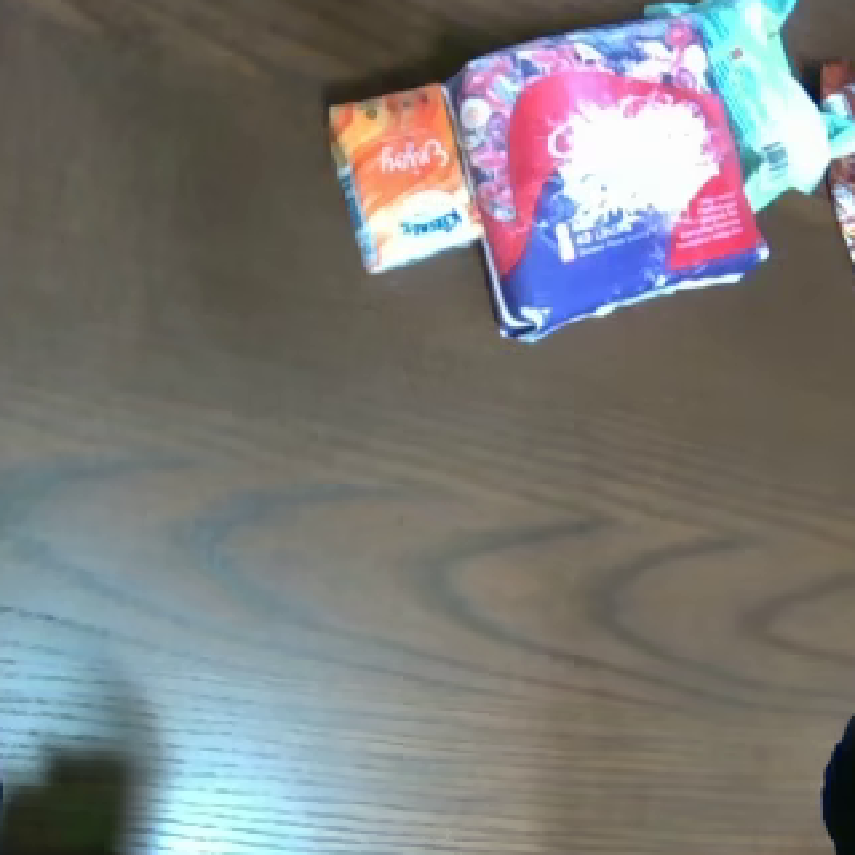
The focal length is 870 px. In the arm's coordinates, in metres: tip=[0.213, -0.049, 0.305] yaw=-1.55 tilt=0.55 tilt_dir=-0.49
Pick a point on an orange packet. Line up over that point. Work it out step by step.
Orange packet: at (394, 134)
Spot straight below the gripper: (208, 533)
Offset right in the picture: about 0.075 m
Offset up in the picture: about 0.178 m
Picture right, in the arm's axes = (cos(yaw), sin(yaw)) = (cos(-1.55), sin(-1.55)) = (0.021, -1.000)
Picture up, in the arm's axes = (-sin(yaw), cos(yaw)) = (1.000, 0.021)
Move = offset right * picture right + offset up * picture up = 0.075 * (0.021, -1.000) + 0.178 * (1.000, 0.021) = (0.180, -0.071) m
New position = tip + move = (0.213, -0.049) + (0.180, -0.071) = (0.393, -0.120) m
Distance to move = sqrt(0.180^2 + (-0.071)^2) = 0.193 m
Lined up already (within 0.02 m)? 0.193 >= 0.02, so no
